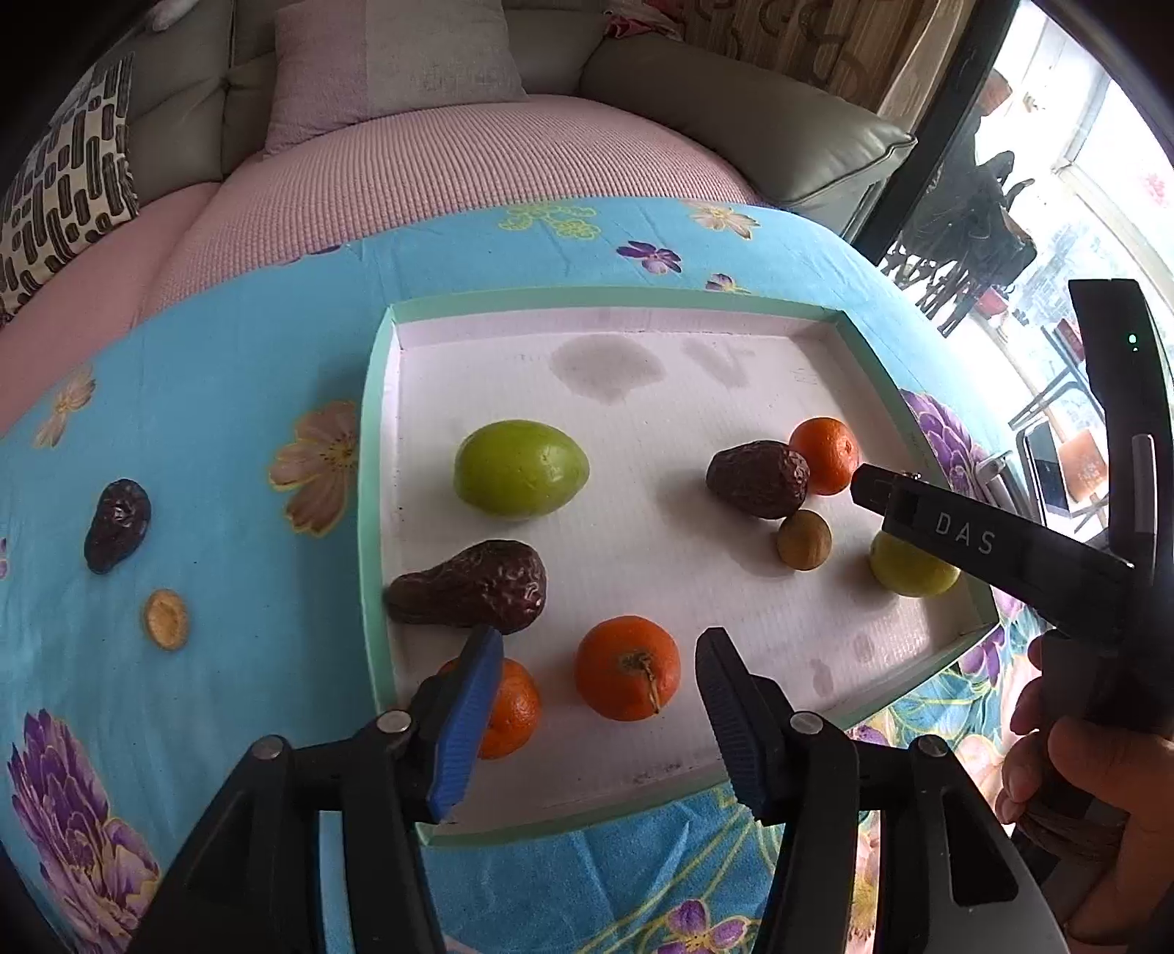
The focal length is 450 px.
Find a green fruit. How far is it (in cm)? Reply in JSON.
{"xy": [515, 468], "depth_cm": 15.7}
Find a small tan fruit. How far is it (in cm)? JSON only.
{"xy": [805, 534], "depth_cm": 18.1}
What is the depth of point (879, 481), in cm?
16.9
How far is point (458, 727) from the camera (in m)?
0.080
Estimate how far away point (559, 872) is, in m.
0.127
